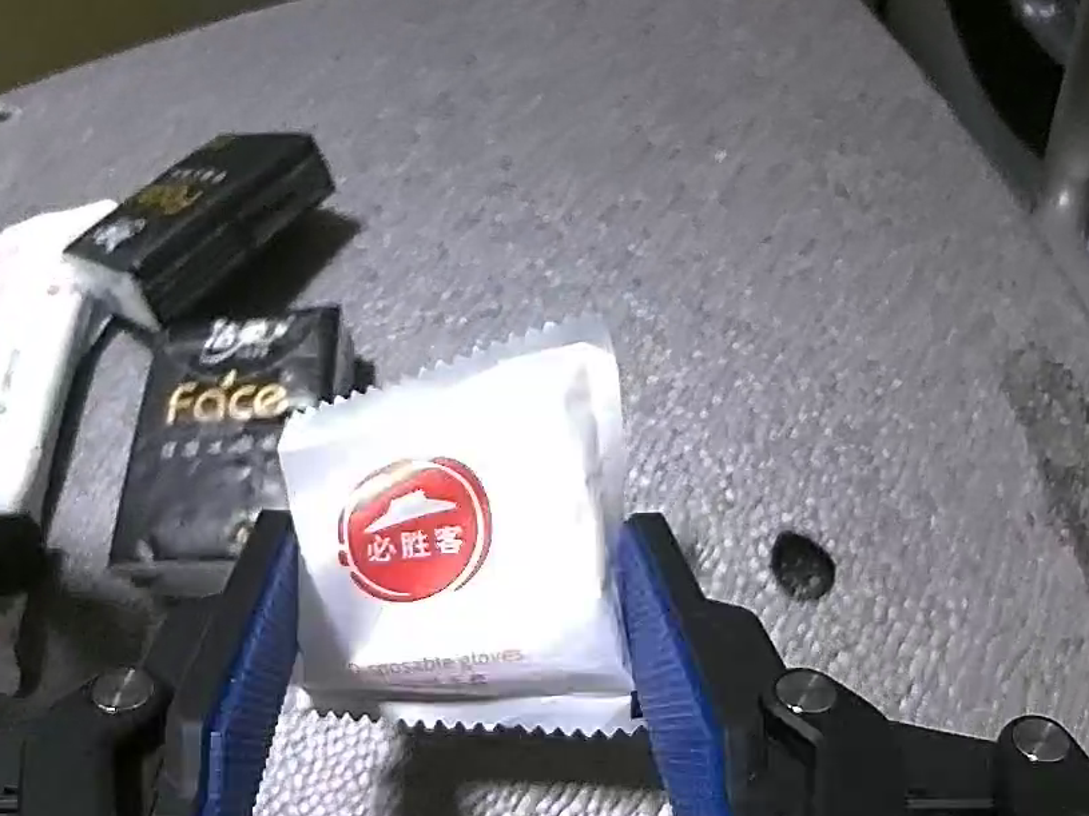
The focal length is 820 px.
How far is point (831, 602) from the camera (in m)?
0.13
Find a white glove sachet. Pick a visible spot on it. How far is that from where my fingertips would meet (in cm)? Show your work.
Where the fingertips would meet: pixel (455, 539), depth ≈ 12.9 cm
White glove sachet: pixel (456, 532), depth ≈ 10.7 cm
Forward = object depth - fingertip depth = 10.7 - 12.9 = -2.2 cm
Right of the fingertips ≈ 0.0 cm
Down from the fingertips ≈ -0.7 cm
Straight-line distance = √(forward² + right² + down²) = √((-2.2)² + 0.0² + (-0.7)²) = 2.3 cm
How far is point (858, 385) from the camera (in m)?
0.15
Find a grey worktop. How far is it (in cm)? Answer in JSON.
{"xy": [722, 226], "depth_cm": 18.7}
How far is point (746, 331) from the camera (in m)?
0.17
